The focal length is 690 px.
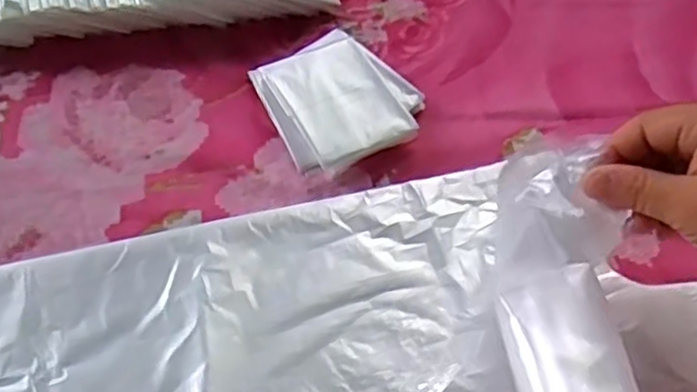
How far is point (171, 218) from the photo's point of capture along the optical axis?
0.38m

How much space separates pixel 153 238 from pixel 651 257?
264 millimetres

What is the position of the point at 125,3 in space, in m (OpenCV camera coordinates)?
(-0.139, -0.120, 0.432)

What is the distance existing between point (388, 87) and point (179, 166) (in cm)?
13.2

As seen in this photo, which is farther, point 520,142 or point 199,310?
point 520,142

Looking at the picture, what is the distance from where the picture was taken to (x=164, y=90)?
430 millimetres

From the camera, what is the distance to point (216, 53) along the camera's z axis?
1.479ft

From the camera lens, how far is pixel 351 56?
426mm

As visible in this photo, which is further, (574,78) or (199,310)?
(574,78)

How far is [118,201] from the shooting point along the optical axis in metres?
0.38

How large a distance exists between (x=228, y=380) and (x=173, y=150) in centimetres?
14.6

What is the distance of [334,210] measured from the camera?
1.244ft

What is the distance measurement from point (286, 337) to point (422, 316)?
6.8 centimetres

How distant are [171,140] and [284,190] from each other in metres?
0.08

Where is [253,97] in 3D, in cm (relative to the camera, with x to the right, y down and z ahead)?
(-5.9, -6.1, 42.8)

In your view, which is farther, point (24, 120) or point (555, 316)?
point (24, 120)

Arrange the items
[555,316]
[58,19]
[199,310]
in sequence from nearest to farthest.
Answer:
[555,316]
[199,310]
[58,19]

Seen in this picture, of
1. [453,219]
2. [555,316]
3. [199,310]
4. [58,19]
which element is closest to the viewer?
[555,316]

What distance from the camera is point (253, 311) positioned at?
0.34 meters

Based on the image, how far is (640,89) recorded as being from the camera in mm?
435

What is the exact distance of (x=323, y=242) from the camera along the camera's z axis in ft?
1.21

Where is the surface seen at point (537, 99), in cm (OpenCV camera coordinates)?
(11.8, -6.0, 43.2)

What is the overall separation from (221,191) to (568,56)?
0.24m
